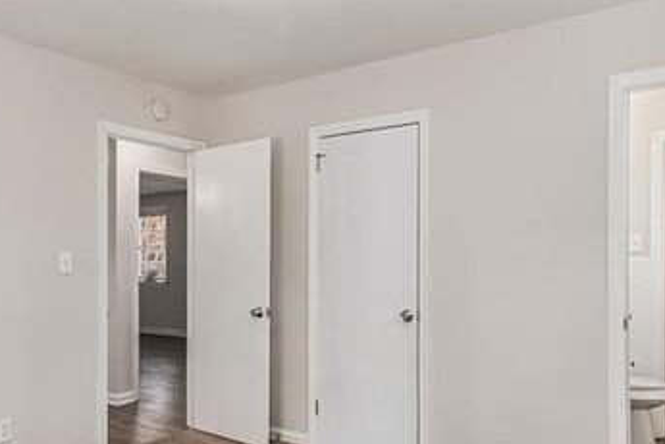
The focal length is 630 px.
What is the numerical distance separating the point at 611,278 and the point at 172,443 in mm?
2847

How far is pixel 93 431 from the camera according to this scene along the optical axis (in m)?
3.68

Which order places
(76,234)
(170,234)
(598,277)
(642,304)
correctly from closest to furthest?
(598,277) → (76,234) → (642,304) → (170,234)

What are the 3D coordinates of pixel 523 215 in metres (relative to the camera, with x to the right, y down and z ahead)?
(0.99, -0.03, 3.34)

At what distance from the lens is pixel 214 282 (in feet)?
14.3

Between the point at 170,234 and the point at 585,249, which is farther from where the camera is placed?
the point at 170,234

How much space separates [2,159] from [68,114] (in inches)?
20.0

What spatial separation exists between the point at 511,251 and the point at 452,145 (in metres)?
0.69

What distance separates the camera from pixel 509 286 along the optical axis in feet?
11.0

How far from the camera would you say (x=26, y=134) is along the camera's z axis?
3458 mm

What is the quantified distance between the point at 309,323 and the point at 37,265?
66.3 inches

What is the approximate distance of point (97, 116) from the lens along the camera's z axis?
152 inches

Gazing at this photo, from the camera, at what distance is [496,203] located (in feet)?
11.3

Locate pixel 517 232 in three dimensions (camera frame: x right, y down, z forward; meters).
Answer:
(0.97, 0.06, 3.35)

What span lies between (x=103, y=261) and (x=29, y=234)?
1.60 feet

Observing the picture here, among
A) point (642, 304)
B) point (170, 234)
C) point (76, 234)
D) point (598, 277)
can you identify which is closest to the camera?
point (598, 277)

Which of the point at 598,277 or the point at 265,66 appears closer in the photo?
the point at 598,277

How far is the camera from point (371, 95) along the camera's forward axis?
3952mm

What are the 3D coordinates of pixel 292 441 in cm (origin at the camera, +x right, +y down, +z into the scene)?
(-27, 147, 410)

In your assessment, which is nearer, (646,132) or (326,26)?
(326,26)

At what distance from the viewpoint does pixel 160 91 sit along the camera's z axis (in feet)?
14.2

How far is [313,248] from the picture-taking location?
4.12 metres

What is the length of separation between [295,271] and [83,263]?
1342 millimetres
